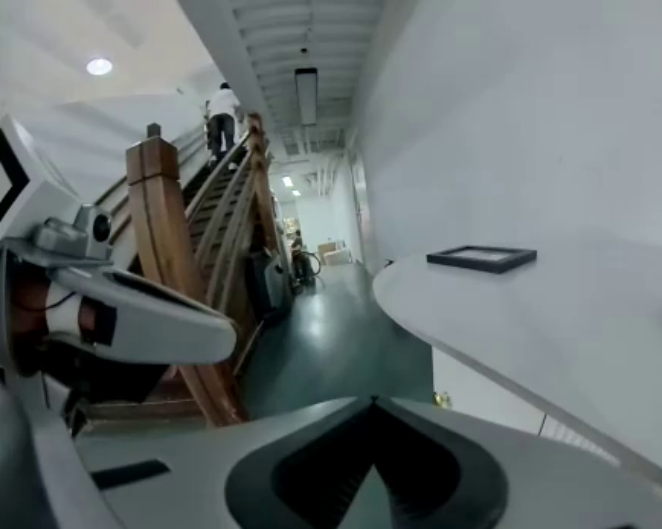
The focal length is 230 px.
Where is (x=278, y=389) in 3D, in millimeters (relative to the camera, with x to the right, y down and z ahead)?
(-329, 715, 1245)

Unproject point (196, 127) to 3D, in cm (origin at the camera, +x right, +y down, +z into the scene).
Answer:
(-248.6, -244.6, 373.0)

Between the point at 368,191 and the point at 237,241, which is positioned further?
the point at 368,191

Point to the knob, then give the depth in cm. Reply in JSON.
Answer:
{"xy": [443, 398], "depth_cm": 26.6}

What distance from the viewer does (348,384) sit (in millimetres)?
1176

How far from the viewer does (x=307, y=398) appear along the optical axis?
3.702ft

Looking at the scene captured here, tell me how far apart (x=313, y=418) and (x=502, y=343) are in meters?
0.130

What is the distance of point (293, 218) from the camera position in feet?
14.224

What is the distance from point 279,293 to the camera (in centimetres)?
237.8

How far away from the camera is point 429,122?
1.110 m

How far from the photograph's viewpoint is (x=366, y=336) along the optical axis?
5.500ft

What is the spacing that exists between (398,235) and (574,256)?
1718 mm

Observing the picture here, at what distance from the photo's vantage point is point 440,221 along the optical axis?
1191 mm

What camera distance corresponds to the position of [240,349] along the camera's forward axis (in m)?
1.524

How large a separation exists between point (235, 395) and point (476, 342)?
1143mm

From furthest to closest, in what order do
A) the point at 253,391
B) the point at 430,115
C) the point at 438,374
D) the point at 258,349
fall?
the point at 258,349
the point at 253,391
the point at 430,115
the point at 438,374

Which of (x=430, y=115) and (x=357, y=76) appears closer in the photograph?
(x=430, y=115)

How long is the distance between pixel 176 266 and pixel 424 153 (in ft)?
4.431
